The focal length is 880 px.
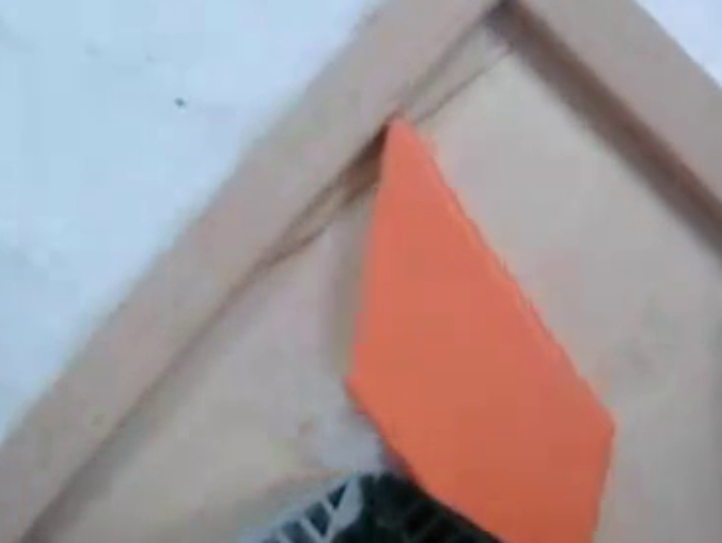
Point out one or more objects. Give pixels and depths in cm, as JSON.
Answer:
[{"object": "tray", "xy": [172, 276], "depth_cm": 10.9}]

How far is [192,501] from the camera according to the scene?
0.117m

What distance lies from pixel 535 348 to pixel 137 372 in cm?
5.0

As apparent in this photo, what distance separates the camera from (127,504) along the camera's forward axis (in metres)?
0.118

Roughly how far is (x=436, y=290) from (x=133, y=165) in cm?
4.2

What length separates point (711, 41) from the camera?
4.26 inches

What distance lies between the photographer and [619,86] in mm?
102

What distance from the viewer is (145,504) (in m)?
0.118

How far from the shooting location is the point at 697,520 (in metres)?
0.112

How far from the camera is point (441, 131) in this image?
0.111 metres

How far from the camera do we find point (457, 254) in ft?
0.358

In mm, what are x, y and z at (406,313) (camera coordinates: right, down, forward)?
(6, 5, 110)

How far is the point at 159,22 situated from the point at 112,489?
0.060 m

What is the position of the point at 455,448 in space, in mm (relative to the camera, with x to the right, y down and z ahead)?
(12, 23, 111)

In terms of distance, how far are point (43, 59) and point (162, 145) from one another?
18 millimetres
